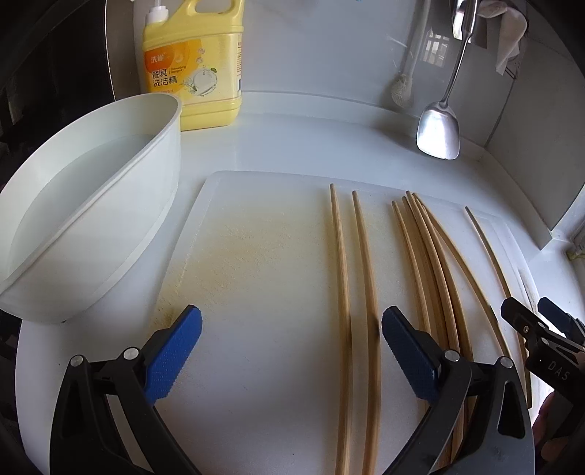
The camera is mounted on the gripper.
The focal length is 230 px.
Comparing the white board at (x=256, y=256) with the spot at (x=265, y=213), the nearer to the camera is the white board at (x=256, y=256).
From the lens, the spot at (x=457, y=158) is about 33.4 cm away.
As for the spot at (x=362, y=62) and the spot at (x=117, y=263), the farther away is the spot at (x=362, y=62).
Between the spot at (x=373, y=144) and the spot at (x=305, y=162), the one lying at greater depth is the spot at (x=373, y=144).
